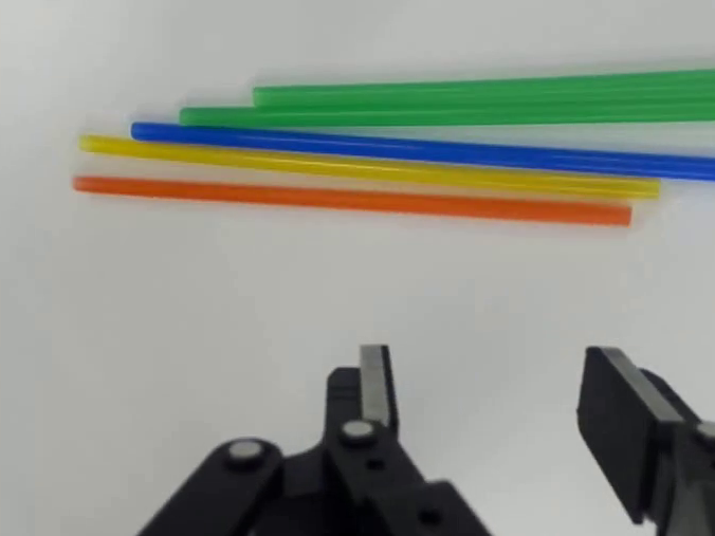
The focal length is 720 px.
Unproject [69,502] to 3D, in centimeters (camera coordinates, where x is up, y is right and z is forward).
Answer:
(-14.9, -18.3, 44.9)

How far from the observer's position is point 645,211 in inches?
10.63

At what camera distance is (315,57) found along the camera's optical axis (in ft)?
0.95

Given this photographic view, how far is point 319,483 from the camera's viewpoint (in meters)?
0.12

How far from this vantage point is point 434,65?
27.5 centimetres

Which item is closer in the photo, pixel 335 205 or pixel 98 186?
pixel 335 205

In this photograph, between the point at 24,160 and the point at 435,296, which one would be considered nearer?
the point at 435,296

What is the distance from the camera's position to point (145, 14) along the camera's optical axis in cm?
30.7

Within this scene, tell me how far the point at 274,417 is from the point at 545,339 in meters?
0.14

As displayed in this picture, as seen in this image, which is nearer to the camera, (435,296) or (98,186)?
(435,296)

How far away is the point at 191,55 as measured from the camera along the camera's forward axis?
306mm

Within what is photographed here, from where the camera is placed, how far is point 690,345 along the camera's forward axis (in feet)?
0.93

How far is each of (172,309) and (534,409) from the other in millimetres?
181

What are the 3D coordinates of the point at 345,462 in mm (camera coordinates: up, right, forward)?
(-31, -2, 112)

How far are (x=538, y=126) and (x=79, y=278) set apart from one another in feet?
0.80

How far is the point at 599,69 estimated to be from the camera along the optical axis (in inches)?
10.16

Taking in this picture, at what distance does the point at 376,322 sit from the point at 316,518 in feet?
0.69
